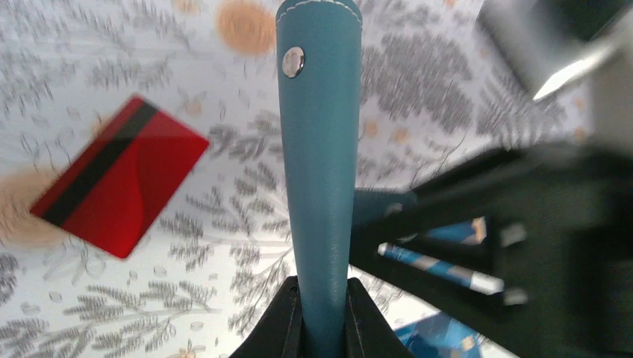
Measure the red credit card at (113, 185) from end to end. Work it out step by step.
Physical size ≈ 8.4 cm
Opposite edges: (76, 236), (166, 114)
Size in pixels = √((166 - 76)² + (236 - 114)²) = 152 px
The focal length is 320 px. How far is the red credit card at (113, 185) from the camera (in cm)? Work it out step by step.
Distance = focal length · physical size / size in pixels = 320 · 8.4 / 152 = 17.7 cm
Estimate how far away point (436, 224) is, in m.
0.12
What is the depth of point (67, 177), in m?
0.17
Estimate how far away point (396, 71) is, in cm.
28.7
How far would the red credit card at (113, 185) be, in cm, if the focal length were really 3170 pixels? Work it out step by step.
Distance = focal length · physical size / size in pixels = 3170 · 8.4 / 152 = 175.2 cm
